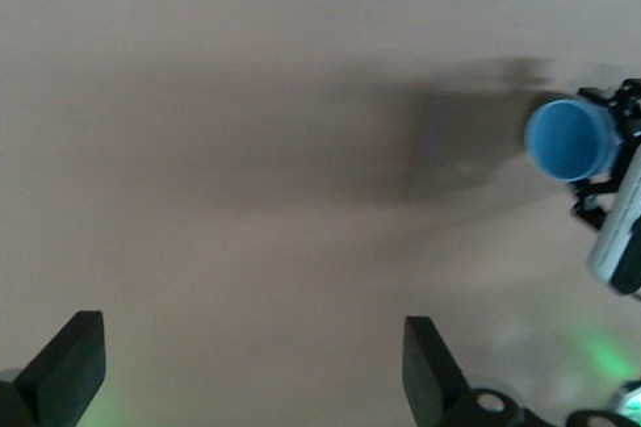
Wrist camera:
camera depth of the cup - 19.5 inches
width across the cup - 3.3 inches
